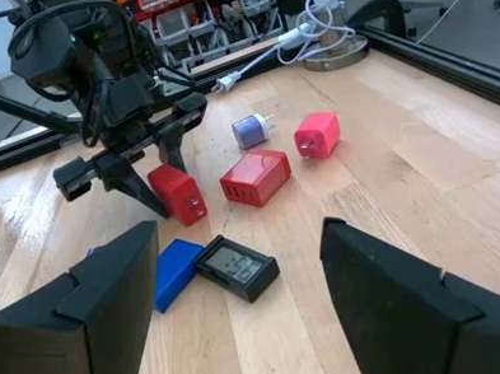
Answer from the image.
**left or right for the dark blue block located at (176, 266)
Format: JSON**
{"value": "left"}

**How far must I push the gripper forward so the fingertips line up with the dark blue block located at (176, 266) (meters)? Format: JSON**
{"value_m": 0.187}

